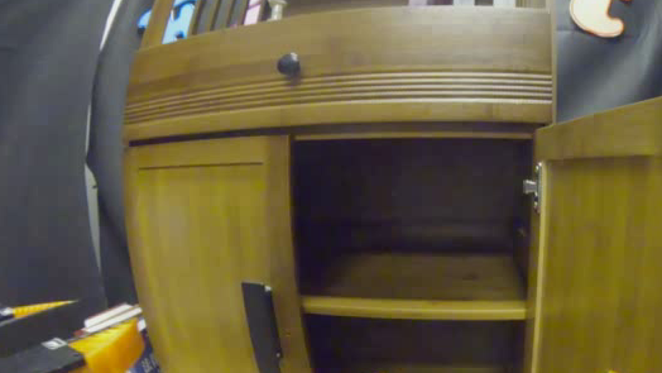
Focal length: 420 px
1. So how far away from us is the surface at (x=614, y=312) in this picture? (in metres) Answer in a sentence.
Seen from the camera, the surface at (x=614, y=312) lies at a depth of 0.196 m.
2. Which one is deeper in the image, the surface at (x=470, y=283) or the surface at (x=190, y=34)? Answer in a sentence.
Comparing the surface at (x=190, y=34) with the surface at (x=470, y=283), the object at greater depth is the surface at (x=190, y=34).
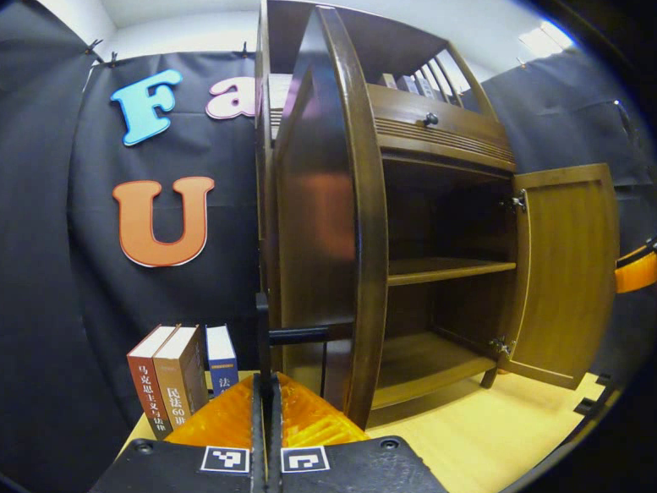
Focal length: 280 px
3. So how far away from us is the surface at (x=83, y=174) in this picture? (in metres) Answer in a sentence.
Seen from the camera, the surface at (x=83, y=174) lies at a depth of 0.538 m.
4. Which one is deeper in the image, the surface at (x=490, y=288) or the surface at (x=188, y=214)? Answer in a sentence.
Comparing the surface at (x=188, y=214) with the surface at (x=490, y=288), the object at greater depth is the surface at (x=188, y=214).
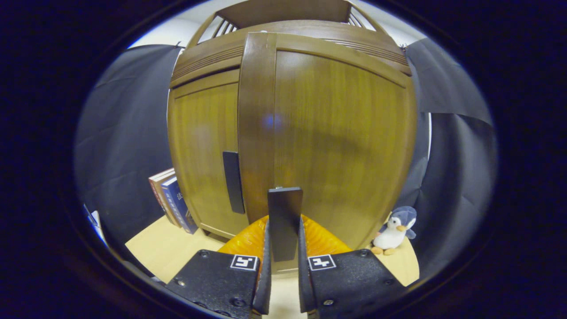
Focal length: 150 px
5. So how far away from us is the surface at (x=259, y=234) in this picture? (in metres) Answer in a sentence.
Seen from the camera, the surface at (x=259, y=234) lies at a depth of 0.101 m.
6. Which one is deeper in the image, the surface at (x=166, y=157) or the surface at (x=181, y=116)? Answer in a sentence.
Comparing the surface at (x=181, y=116) with the surface at (x=166, y=157), the object at greater depth is the surface at (x=166, y=157).
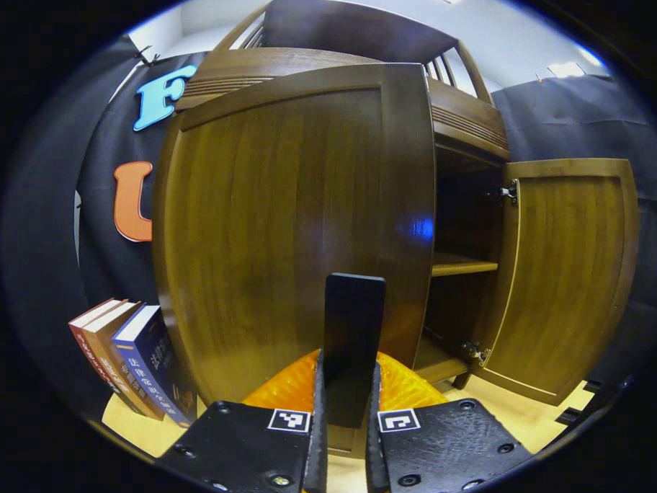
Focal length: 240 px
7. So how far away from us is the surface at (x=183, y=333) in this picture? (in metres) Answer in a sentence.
Seen from the camera, the surface at (x=183, y=333) lies at a depth of 0.209 m.
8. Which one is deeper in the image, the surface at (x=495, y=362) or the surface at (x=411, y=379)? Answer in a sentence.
Comparing the surface at (x=411, y=379) with the surface at (x=495, y=362), the object at greater depth is the surface at (x=495, y=362).
